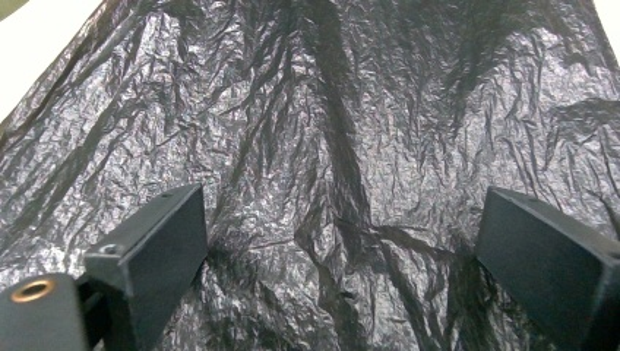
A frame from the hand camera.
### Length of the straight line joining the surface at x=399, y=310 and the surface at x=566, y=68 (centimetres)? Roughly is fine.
Around 13 cm.

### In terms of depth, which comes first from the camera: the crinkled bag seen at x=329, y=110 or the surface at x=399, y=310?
The surface at x=399, y=310.

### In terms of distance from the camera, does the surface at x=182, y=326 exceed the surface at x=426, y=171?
No.

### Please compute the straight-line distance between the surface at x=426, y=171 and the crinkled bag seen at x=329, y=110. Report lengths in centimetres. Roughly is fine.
Around 5 cm.

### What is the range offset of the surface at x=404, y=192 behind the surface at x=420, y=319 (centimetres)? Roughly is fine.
Around 2 cm.

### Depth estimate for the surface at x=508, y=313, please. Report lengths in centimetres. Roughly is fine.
Around 8 cm.

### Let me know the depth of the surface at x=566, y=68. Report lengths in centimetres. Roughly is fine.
Around 14 cm.

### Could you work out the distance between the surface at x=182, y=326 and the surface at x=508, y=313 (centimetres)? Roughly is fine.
Around 8 cm.

